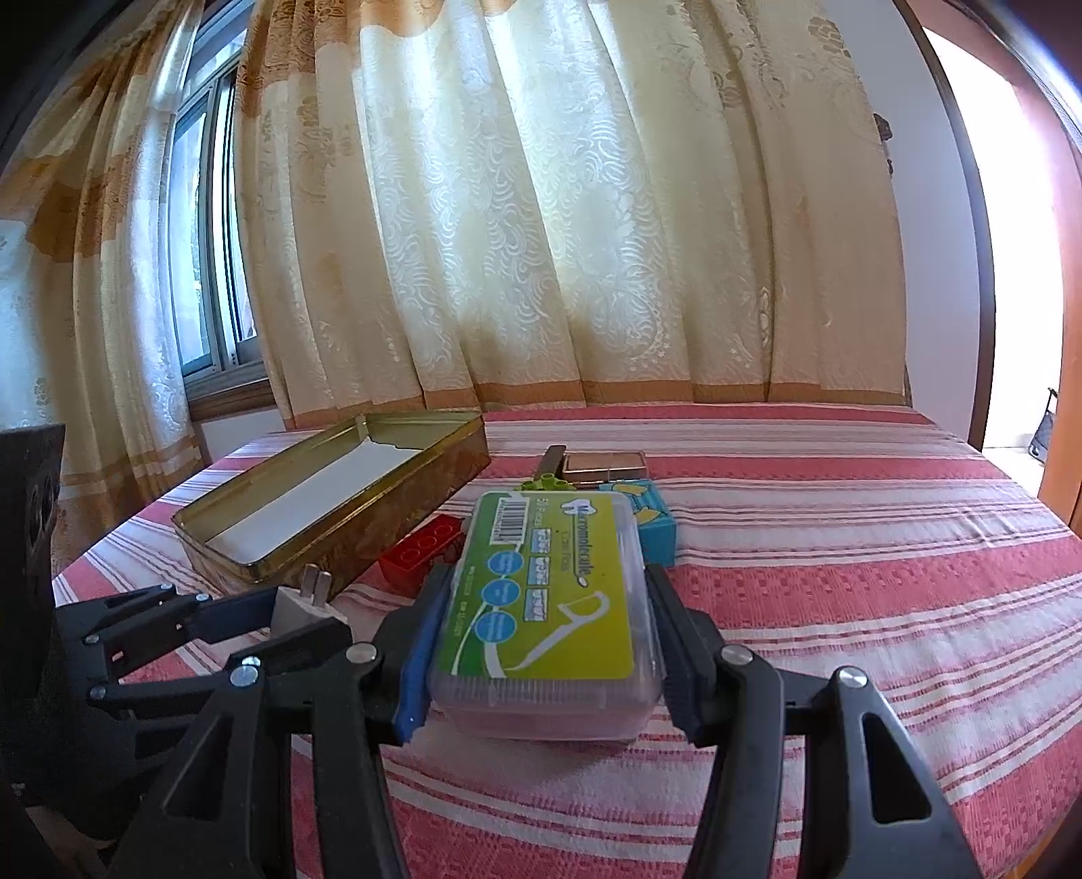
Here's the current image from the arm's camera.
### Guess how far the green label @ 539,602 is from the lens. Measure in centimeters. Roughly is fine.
10 centimeters from the camera.

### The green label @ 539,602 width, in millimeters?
Roughly 42 millimeters.

